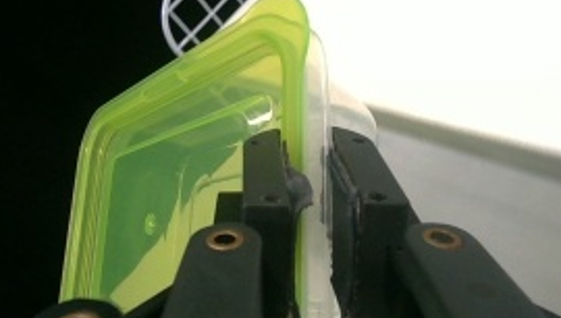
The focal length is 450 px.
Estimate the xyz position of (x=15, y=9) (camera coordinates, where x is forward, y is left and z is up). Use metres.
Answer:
(0.974, 0.594, 0.335)

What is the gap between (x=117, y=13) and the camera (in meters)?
1.08

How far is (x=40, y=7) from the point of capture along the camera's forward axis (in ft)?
3.27

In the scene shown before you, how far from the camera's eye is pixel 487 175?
352mm

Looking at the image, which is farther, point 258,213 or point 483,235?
point 483,235

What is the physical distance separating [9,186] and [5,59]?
311 mm

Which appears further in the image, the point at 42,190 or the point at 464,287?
the point at 42,190

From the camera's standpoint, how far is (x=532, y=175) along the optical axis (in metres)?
0.33

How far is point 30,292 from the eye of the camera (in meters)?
1.19

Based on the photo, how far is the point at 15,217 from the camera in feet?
3.67

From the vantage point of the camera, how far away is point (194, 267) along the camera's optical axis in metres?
0.07

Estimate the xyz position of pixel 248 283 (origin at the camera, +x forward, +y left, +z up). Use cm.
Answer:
(6.2, 0.4, -1.7)

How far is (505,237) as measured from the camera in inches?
12.36

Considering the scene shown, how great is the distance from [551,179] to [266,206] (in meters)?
0.31

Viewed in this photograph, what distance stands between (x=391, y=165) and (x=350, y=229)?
347mm

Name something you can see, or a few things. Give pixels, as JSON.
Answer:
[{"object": "green container", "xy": [169, 194]}]

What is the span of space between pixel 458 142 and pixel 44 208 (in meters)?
1.08

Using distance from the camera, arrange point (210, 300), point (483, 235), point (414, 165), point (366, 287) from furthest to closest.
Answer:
point (414, 165), point (483, 235), point (366, 287), point (210, 300)
